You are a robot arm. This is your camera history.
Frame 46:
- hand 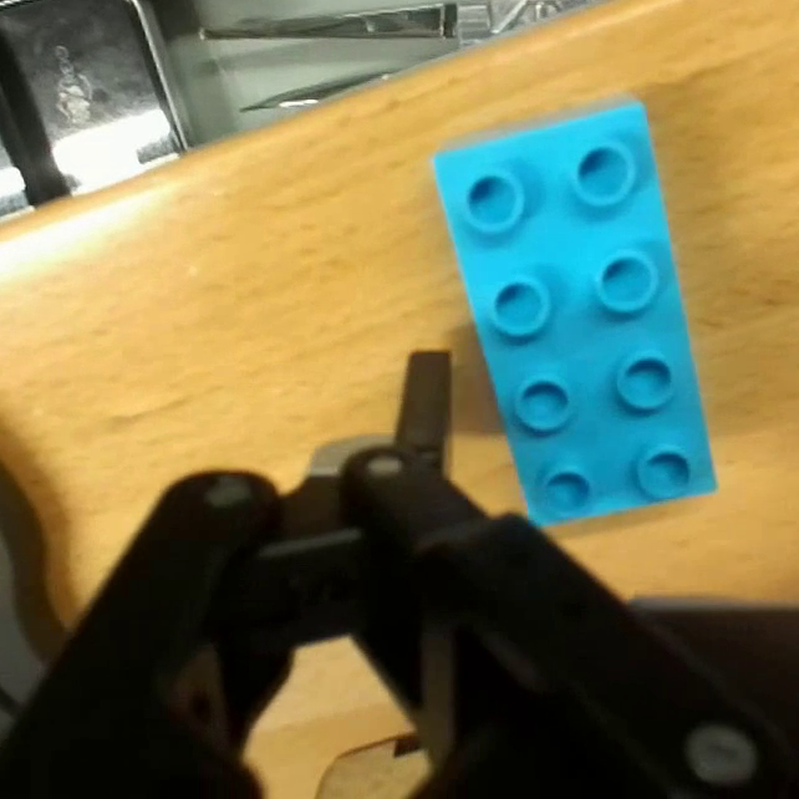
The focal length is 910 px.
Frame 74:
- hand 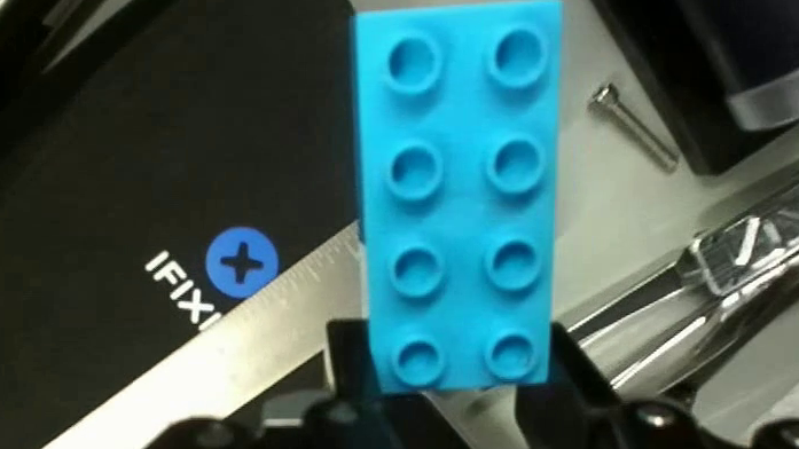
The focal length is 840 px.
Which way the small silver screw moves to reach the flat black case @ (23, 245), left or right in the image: left.
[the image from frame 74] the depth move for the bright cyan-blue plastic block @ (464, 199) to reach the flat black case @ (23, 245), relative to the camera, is farther
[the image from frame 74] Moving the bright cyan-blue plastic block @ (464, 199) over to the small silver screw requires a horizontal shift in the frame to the right.
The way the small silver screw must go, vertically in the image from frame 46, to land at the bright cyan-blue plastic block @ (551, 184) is up.
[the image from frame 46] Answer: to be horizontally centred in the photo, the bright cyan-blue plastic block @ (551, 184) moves left.
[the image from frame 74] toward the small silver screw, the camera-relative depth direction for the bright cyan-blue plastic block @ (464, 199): farther
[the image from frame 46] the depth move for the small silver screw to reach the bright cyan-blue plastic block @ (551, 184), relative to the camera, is farther
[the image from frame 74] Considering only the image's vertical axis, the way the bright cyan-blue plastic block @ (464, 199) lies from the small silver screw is down.
